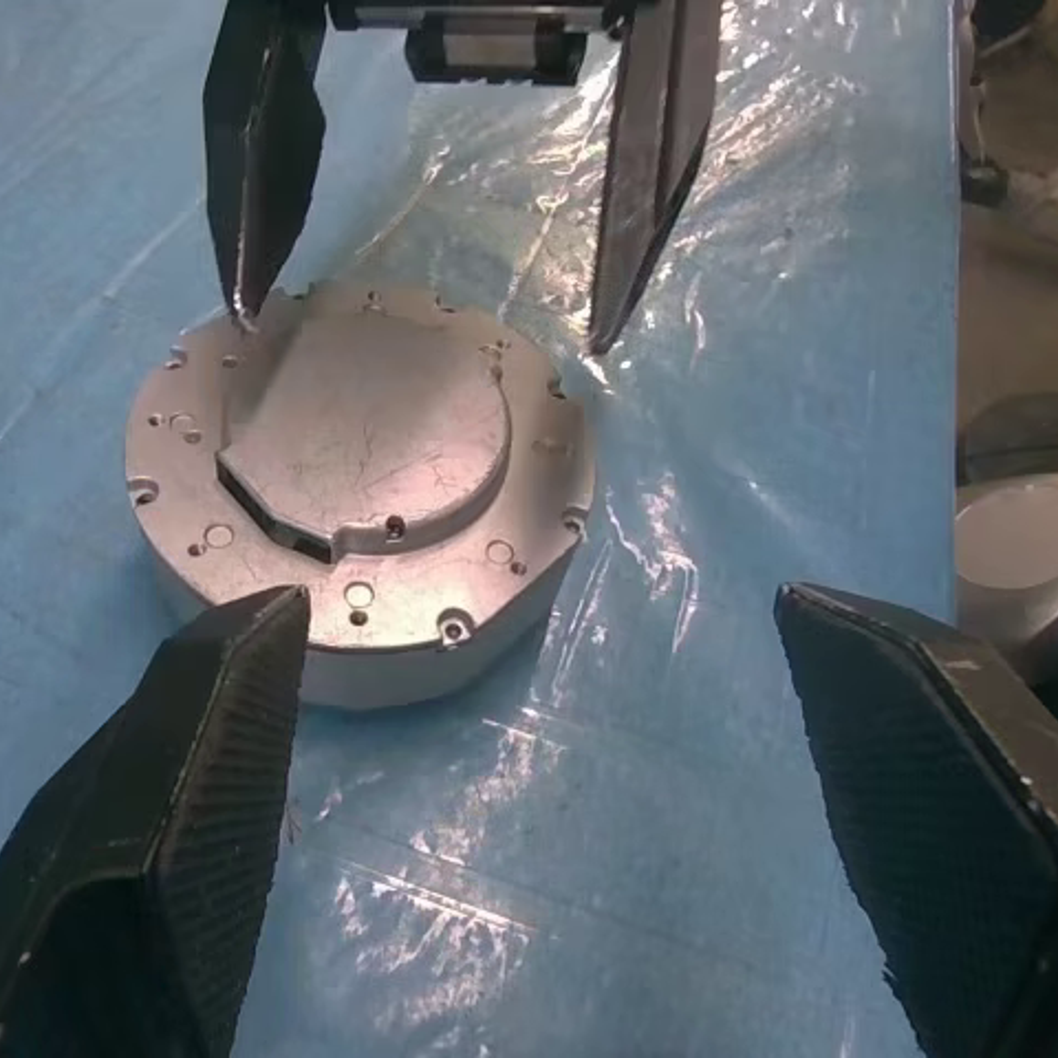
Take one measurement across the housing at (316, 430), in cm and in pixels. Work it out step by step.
Physical span ≈ 9.5 cm
Edges: (197, 326), (534, 623)
Apparent span = √((534 - 197)² + (623 - 326)²) = 449 px
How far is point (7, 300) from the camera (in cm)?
24.8
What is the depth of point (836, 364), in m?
0.265
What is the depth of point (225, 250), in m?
0.156
